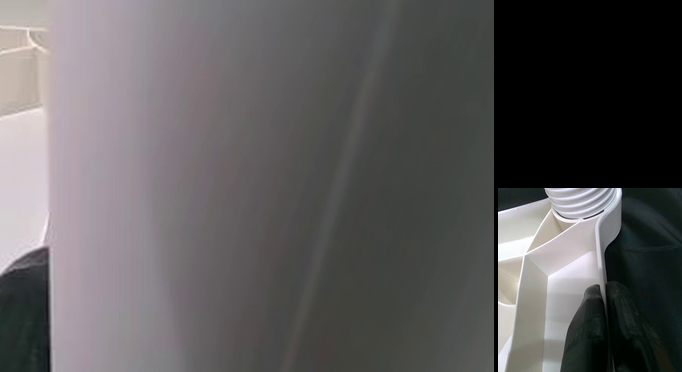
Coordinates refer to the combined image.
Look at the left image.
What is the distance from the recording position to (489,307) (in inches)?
2.32

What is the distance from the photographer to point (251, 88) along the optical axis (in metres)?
0.050

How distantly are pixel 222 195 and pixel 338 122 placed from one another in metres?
0.010

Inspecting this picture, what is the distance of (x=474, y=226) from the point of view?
0.054 m

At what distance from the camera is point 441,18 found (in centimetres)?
4.7

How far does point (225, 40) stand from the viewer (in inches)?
1.93

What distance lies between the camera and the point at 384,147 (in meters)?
0.051

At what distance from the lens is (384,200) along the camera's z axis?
53mm

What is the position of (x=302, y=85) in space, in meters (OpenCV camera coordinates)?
(0.004, -0.007, 0.049)

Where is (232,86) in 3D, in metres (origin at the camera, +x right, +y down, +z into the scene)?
(-0.001, -0.007, 0.050)

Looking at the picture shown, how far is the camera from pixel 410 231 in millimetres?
54

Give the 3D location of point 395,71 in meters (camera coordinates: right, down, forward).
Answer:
(0.010, -0.008, 0.049)

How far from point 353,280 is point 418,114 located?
0.014 meters

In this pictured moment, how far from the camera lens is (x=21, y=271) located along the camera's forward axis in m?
0.073
